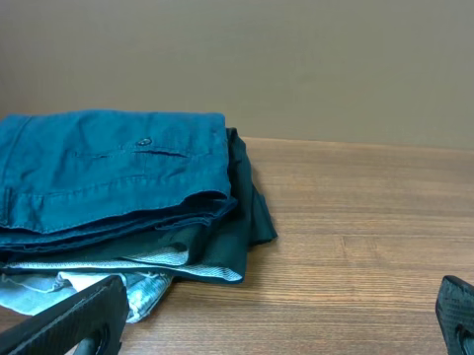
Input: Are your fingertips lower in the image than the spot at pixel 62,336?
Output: no
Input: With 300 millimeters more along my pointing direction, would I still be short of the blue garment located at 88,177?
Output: no
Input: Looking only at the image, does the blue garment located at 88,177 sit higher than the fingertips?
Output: yes
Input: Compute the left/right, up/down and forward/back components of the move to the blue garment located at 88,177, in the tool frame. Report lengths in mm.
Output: 184 millimeters left, then 58 millimeters down, then 198 millimeters forward
